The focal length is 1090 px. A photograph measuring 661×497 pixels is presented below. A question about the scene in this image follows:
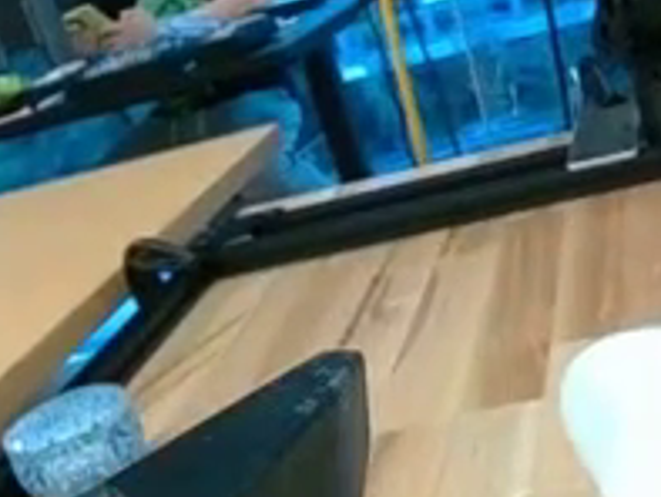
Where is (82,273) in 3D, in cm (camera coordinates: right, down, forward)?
(-17.5, 1.8, 83.7)

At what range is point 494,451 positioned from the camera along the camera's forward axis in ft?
1.464

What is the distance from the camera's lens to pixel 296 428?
0.090 meters

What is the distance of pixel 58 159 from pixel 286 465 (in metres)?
2.108

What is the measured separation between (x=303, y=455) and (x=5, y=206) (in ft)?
3.697

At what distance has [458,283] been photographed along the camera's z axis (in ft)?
2.071

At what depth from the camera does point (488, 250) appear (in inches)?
25.99

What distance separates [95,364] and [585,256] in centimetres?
30.1

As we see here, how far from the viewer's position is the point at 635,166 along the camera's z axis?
672 mm

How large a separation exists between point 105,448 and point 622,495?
297 mm

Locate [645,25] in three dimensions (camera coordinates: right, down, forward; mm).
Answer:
(206, -146, 685)

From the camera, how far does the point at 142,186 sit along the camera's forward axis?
41.86 inches

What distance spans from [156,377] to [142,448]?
0.356ft

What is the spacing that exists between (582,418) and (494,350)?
0.714 feet

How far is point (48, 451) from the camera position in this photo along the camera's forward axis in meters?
0.524

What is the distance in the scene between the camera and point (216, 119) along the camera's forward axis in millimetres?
1890

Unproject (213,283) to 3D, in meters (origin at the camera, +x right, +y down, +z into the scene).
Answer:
(-0.078, 0.025, 0.793)

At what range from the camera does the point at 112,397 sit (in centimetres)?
54.3
